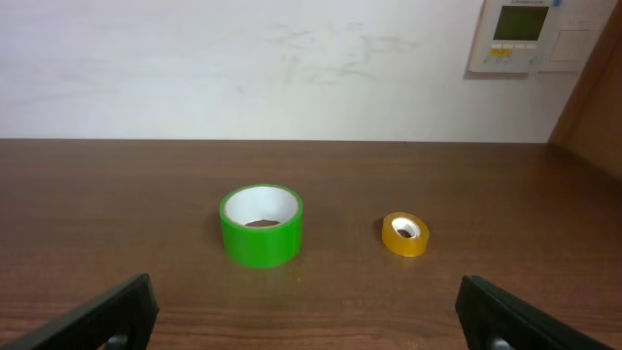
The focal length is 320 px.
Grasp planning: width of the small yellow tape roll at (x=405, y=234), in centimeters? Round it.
5

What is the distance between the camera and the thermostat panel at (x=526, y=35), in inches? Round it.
22

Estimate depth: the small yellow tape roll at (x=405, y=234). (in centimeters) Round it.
38

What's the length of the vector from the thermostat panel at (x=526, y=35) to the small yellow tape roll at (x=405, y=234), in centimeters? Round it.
45

